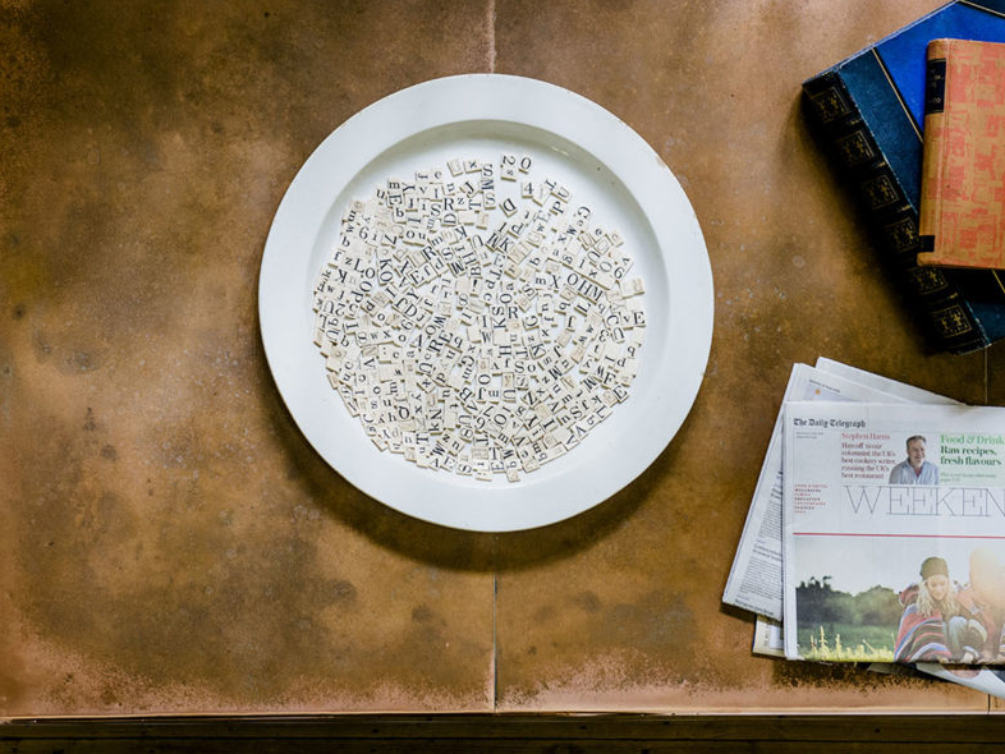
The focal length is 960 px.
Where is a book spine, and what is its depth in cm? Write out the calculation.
Location: (888, 208)
Endpoints: (813, 78), (968, 350)
Apparent size = sqrt((968 - 813)^2 + (350 - 78)^2) = 313 px
Physical size: about 34.6 cm
Depth = focal length * physical size / apparent size = 960 * 34.6 / 313 = 106.1 cm
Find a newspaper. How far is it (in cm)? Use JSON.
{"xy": [942, 534], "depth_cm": 108.8}
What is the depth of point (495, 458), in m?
1.059
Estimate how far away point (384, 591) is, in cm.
107.0
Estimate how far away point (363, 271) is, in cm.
105.4
